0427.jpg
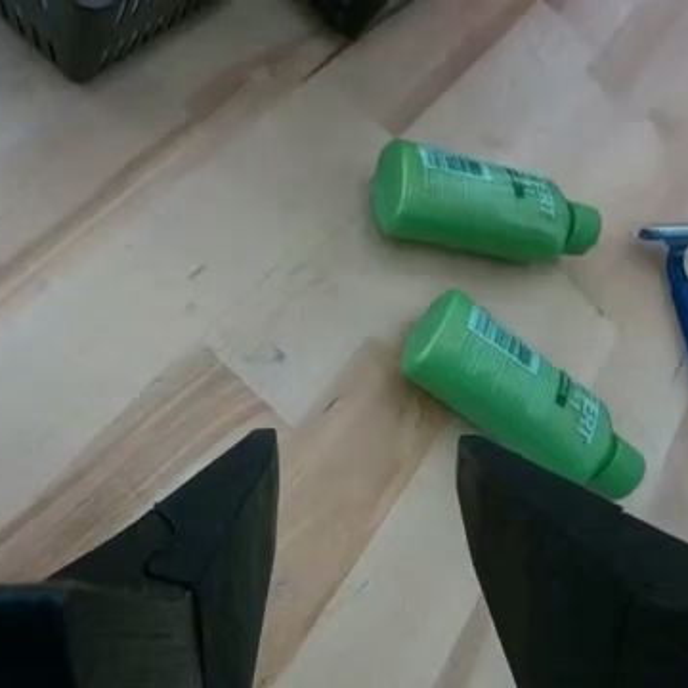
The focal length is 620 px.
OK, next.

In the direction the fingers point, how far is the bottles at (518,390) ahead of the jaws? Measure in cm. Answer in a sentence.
Looking down the gripper's axis, the fingertips are behind the bottles at (518,390) by 9.8 centimetres.
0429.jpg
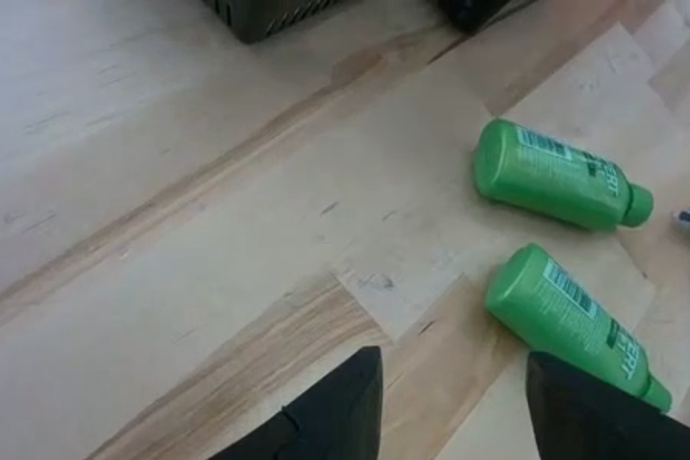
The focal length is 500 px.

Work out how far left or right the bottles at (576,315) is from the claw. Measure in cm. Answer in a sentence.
I need to move sideways to line up with the bottles at (576,315), and the move is 6.0 centimetres to the right.
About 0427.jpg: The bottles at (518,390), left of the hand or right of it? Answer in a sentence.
With respect to the fingers, the bottles at (518,390) are located on the right.
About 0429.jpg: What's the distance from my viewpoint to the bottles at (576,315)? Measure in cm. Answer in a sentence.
Seen from the camera, the bottles at (576,315) lie at a depth of 21.3 centimetres.
